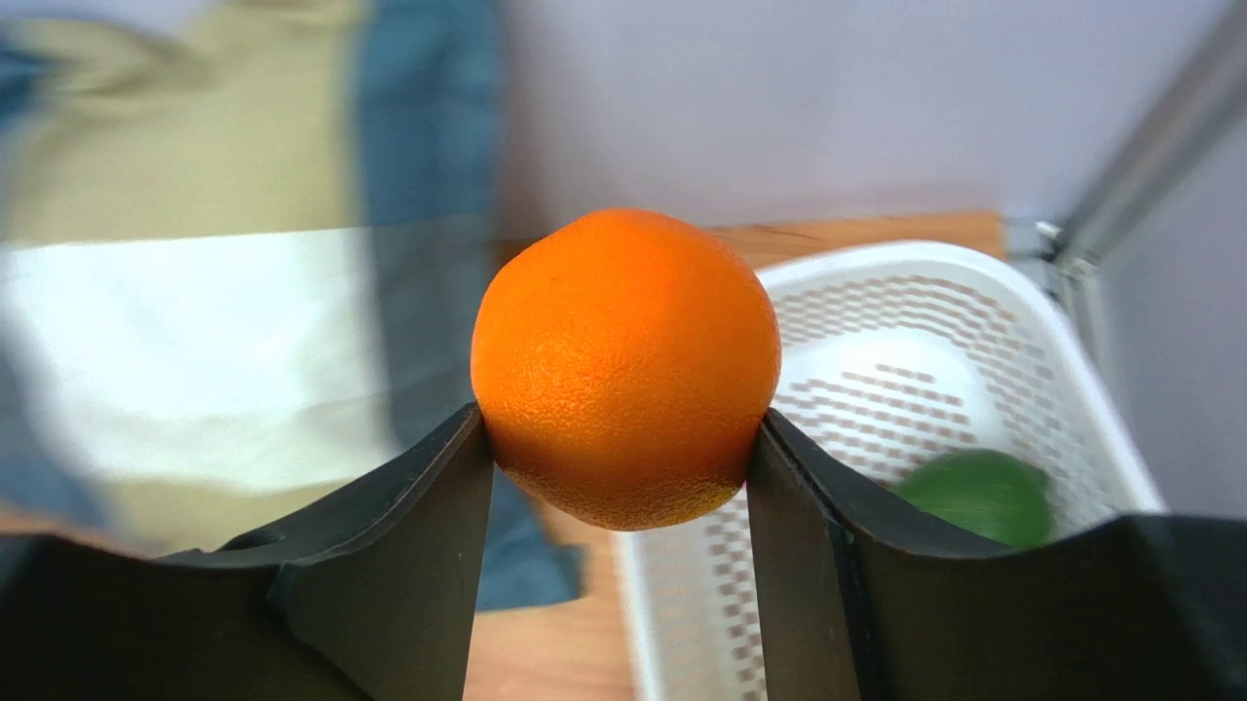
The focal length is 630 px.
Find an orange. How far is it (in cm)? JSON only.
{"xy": [625, 337], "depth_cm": 11.3}
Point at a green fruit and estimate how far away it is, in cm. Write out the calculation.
Position in the image: (976, 488)
Edge pixels: (925, 464), (1051, 520)
Apparent size = sqrt((1051 - 925)**2 + (520 - 464)**2) = 138 px
Actual size ~ 6.5 cm
Depth = focal length * actual size / apparent size = 630 * 6.5 / 138 = 29.7 cm
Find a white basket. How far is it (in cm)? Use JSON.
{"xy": [937, 366], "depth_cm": 38.4}
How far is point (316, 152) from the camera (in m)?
0.287
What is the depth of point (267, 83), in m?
0.283
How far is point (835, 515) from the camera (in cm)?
8.4
